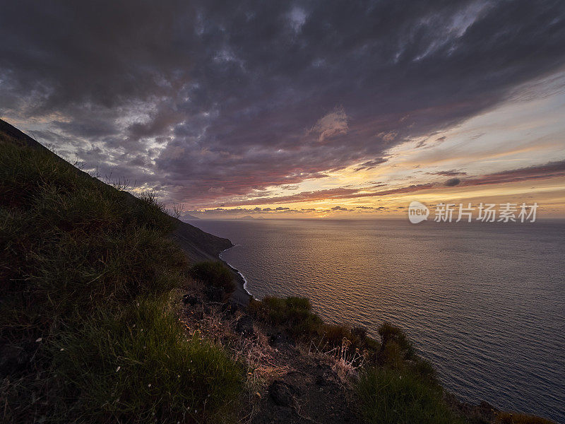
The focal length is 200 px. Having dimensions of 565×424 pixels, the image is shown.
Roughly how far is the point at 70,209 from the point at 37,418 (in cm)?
455

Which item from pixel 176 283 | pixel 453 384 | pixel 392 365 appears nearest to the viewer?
pixel 176 283

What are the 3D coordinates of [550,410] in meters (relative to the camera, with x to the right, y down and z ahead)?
(22.57, 16.74, 17.20)

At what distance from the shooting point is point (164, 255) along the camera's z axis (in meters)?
6.80

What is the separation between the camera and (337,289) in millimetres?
42375

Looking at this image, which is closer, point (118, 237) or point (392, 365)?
point (118, 237)

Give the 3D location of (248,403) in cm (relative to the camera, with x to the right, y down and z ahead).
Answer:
(-74, 413, 439)

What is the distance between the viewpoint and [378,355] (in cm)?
1316

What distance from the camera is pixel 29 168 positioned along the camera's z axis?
19.2 feet

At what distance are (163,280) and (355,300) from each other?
122 ft

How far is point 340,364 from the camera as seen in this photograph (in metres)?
6.57

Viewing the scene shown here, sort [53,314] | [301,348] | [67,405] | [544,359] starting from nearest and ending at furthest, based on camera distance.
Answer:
[67,405] → [53,314] → [301,348] → [544,359]

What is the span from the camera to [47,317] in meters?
4.11

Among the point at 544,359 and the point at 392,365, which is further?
the point at 544,359

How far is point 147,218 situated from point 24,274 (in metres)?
3.41

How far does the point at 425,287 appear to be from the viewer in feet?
142

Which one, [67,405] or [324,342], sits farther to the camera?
[324,342]

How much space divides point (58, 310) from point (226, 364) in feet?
12.0

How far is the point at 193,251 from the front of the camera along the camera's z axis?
53.9 metres

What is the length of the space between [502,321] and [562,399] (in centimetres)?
1455

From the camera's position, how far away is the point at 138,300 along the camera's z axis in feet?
16.4

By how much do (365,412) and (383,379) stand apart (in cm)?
78

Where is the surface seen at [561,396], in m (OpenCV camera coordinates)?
(25.47, 16.78, 18.62)
